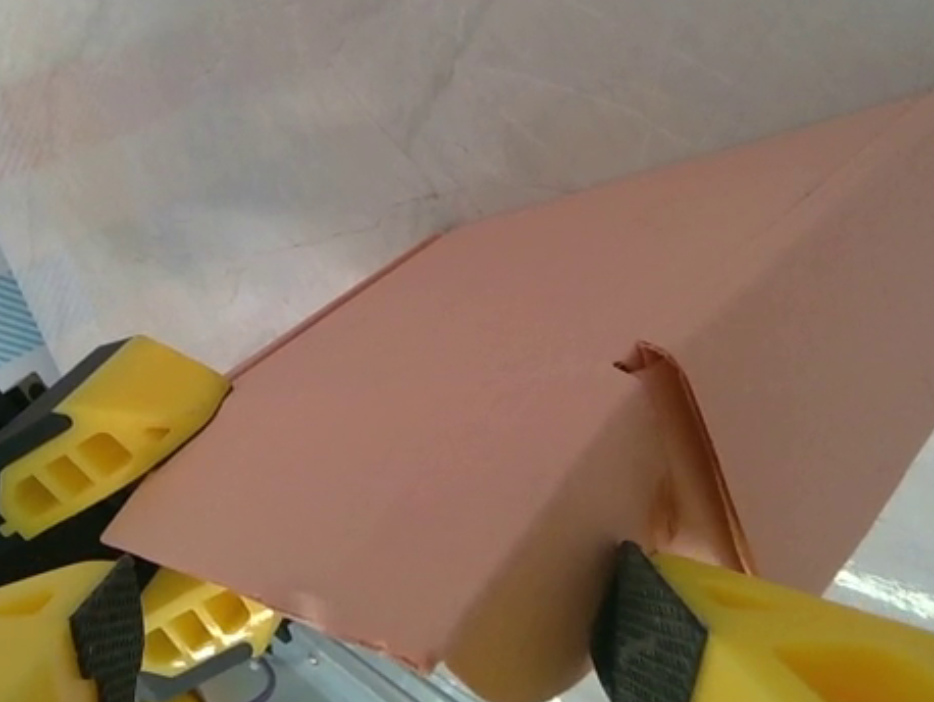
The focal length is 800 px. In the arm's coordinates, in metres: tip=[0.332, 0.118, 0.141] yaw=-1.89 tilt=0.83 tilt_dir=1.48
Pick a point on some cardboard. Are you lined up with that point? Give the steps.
Cardboard: at (702, 358)
Spot straight below the gripper: (376, 597)
Error right in the image ≈ 0.013 m
Error up in the image ≈ 0.020 m
Image right, in the arm's axes = (cos(yaw), sin(yaw)) = (cos(-1.89), sin(-1.89)) = (-0.314, -0.949)
Image up, in the arm's axes = (-sin(yaw), cos(yaw)) = (0.949, -0.314)
Move = error right * image right + error up * image up = 0.013 * (-0.314, -0.949) + 0.020 * (0.949, -0.314) = (0.015, -0.019) m
Goal = tip + move = (0.332, 0.118) + (0.015, -0.019) = (0.347, 0.099) m
Distance to move = sqrt(0.015^2 + (-0.019)^2) = 0.024 m
Lined up (within 0.02 m)? 0.024 >= 0.02, so no
